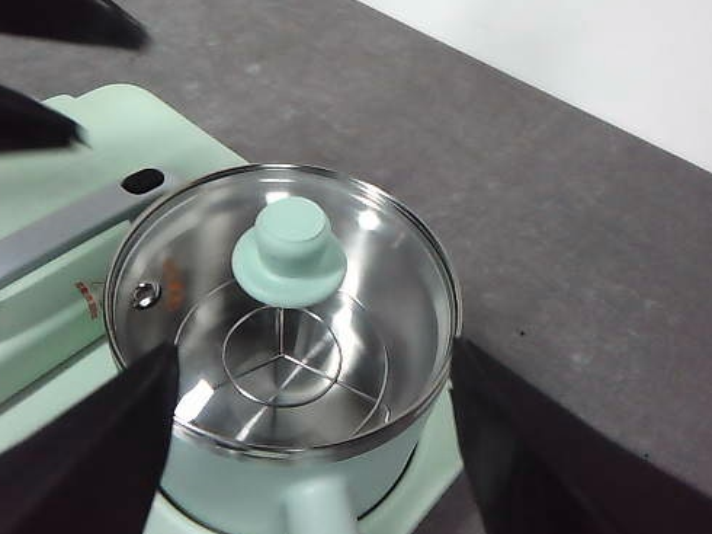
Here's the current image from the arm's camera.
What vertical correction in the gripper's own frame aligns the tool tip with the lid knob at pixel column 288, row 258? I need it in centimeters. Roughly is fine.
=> 4 down
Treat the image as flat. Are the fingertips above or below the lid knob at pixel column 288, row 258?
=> below
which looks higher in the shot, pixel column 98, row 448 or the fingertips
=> the fingertips
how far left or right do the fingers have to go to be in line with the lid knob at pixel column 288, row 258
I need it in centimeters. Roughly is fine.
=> 1 left
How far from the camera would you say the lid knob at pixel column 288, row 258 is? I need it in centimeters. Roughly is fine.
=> 26
